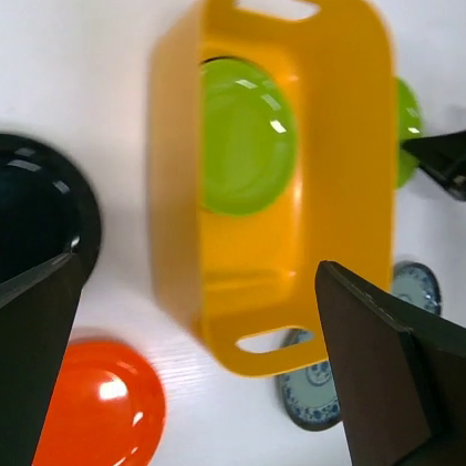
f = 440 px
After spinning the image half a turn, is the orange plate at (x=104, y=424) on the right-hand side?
Yes.
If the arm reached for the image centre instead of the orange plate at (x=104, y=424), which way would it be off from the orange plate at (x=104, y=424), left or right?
Right.
